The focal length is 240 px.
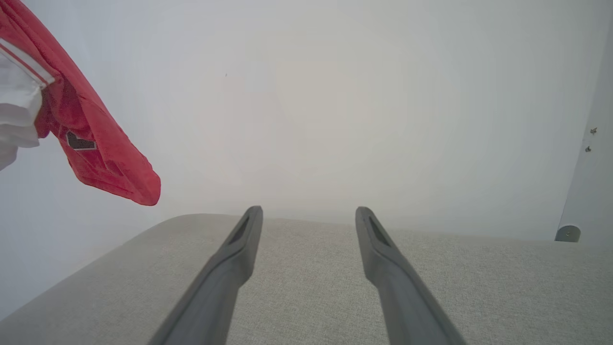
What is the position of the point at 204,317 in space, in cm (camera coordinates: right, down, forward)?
(-2.7, 4.0, 6.4)

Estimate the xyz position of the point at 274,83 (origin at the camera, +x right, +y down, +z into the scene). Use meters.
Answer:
(-0.078, -0.217, 0.591)

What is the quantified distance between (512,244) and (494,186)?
19.0 cm

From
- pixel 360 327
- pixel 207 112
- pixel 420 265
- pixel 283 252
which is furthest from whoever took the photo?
pixel 207 112

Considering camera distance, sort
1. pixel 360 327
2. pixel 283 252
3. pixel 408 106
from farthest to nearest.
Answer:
pixel 408 106 → pixel 283 252 → pixel 360 327

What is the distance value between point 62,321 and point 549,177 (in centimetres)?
88.2

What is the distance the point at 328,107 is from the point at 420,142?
8.67 inches

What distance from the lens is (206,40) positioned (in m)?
0.61

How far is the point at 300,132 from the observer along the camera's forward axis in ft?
2.02

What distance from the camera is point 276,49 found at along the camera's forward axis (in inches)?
22.06

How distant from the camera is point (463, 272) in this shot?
30.3 cm

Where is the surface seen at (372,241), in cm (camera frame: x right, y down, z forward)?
(2.4, 2.5, 8.6)

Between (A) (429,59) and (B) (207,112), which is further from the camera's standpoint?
(B) (207,112)

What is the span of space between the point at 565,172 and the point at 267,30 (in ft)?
2.26

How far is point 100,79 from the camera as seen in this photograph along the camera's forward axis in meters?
0.77

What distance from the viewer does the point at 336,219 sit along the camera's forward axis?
0.67m

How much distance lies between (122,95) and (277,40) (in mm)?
602

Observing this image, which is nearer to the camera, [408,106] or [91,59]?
[408,106]

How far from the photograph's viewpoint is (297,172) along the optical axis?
66.3cm

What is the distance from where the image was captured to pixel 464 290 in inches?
10.88

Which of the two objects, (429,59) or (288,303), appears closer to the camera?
(288,303)

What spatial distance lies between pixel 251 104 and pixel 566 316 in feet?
2.18

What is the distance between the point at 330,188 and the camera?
643 millimetres
